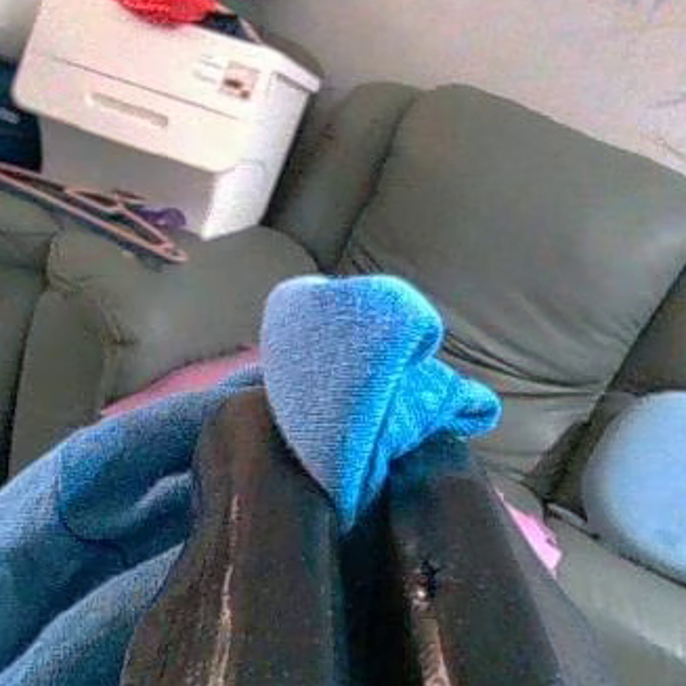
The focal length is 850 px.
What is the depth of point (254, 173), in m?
1.28
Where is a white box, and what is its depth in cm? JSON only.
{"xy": [181, 118], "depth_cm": 114.6}
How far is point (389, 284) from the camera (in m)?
0.08
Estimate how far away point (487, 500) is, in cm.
7.3
